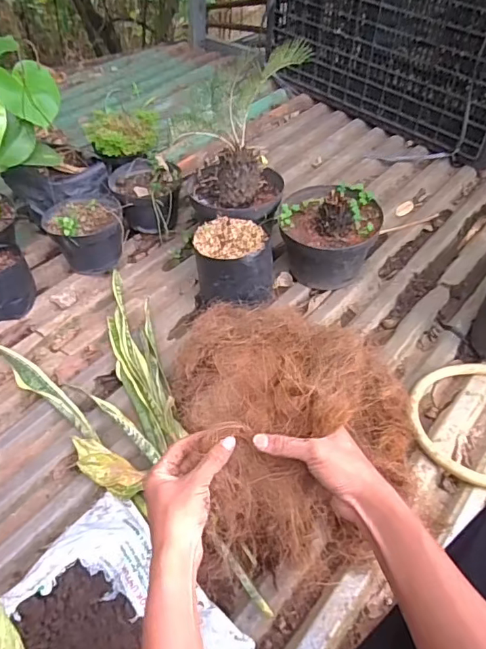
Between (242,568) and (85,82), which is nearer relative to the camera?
(242,568)

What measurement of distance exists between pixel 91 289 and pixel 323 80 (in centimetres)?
107.0

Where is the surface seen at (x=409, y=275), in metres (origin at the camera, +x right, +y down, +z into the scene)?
(0.379, -0.111, 1.135)

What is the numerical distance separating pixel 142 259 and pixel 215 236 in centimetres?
26.4

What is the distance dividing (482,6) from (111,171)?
0.992 meters

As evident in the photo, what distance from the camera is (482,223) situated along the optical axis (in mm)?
1273

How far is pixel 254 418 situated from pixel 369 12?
140.6cm

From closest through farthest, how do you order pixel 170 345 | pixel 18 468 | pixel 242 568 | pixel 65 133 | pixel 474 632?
1. pixel 474 632
2. pixel 242 568
3. pixel 18 468
4. pixel 170 345
5. pixel 65 133

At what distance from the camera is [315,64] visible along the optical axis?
1621mm

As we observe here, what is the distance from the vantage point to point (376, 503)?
45.8 centimetres

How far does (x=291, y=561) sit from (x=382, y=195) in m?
1.020

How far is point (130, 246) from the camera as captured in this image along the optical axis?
3.921 ft

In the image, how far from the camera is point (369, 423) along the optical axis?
0.777 m

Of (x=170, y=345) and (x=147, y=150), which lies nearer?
(x=170, y=345)

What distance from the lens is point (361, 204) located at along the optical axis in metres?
1.065

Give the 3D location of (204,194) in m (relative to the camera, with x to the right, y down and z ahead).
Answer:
(-0.087, -0.295, 1.137)

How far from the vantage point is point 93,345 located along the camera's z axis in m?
1.001

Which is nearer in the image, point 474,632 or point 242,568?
point 474,632

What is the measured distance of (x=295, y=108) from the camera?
168.4 centimetres

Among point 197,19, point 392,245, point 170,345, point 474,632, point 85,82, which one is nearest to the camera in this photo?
point 474,632

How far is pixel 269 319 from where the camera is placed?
879mm

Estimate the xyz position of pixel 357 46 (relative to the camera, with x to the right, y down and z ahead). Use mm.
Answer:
(347, -840, 1512)

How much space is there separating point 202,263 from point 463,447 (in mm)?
578
